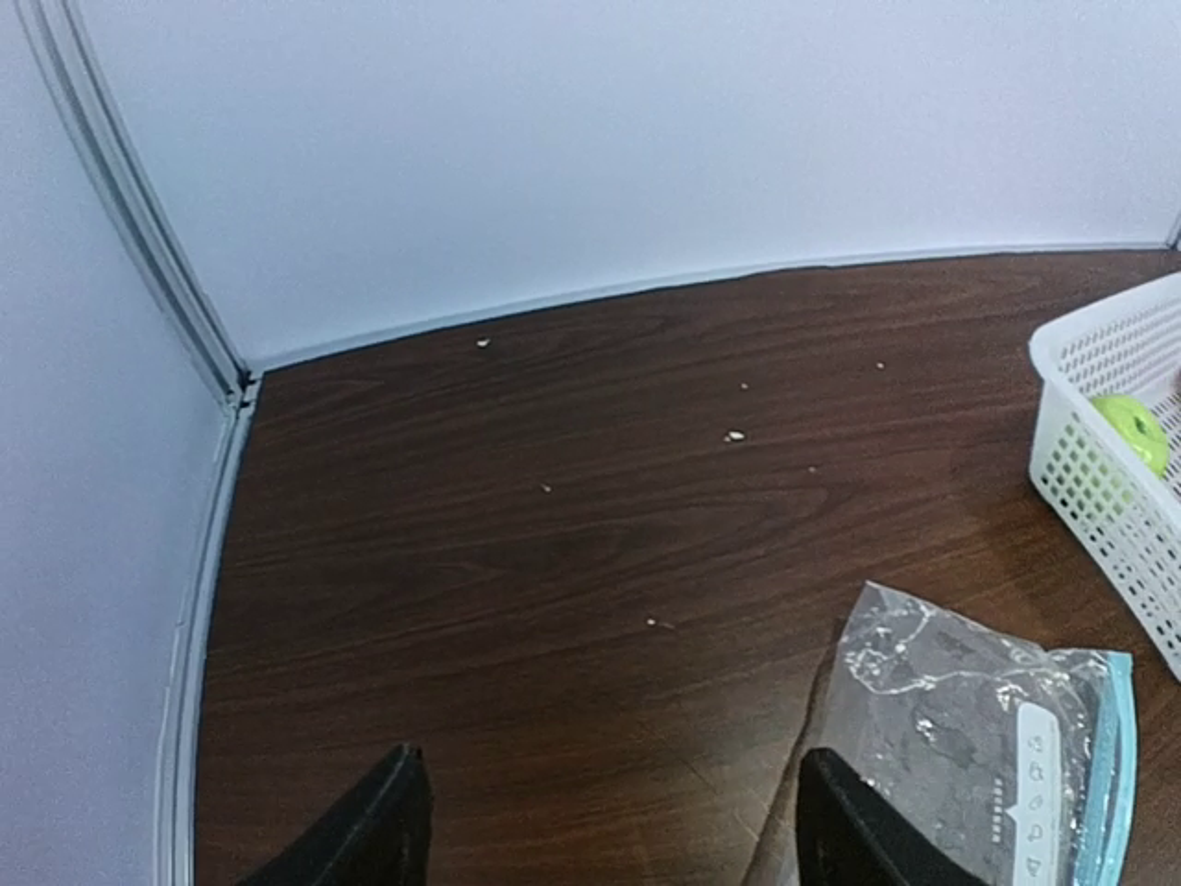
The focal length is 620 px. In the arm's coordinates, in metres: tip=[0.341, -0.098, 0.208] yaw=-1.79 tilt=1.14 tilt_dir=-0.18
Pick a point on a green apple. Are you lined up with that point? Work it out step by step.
Green apple: pixel (1130, 416)
Spot straight below the gripper: (643, 863)
Gap right in the picture: about 0.310 m
Gap up in the picture: about 0.192 m
Picture right, in the arm's axes = (cos(yaw), sin(yaw)) = (cos(-1.79), sin(-1.79)) = (-0.217, -0.976)
Picture up, in the arm's axes = (-sin(yaw), cos(yaw)) = (0.976, -0.217)
Move = gap right * picture right + gap up * picture up = 0.310 * (-0.217, -0.976) + 0.192 * (0.976, -0.217) = (0.120, -0.344) m
Target = tip + move = (0.341, -0.098) + (0.120, -0.344) = (0.461, -0.442) m
Length of the move = sqrt(0.120^2 + (-0.344)^2) = 0.364 m
Lined up (within 0.02 m)? 0.364 >= 0.02, so no
